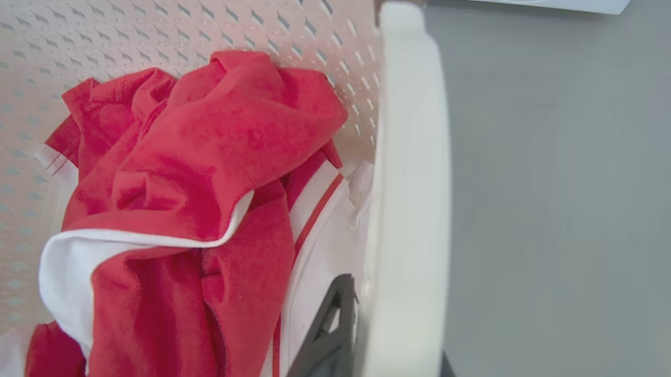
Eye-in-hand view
What's the depth to the point at x=101, y=111 in cm? Roughly is fine.

21cm.

Which is the more distant of the point at x=16, y=139 and the point at x=582, y=295?

The point at x=16, y=139.

Say how far the point at x=16, y=139 is from the point at x=181, y=366. Use cm. Roughly is fine.

17cm.

how far away is the point at x=129, y=205 from the camera in this shot
Use cm. Roughly is fine.

15cm.

From where this photo was taken, how far away is the point at x=465, y=240 in cm? Roughly is fine.

20cm.

Find which of the point at x=666, y=110 and the point at x=181, y=366 lies farther from the camera.

The point at x=666, y=110.

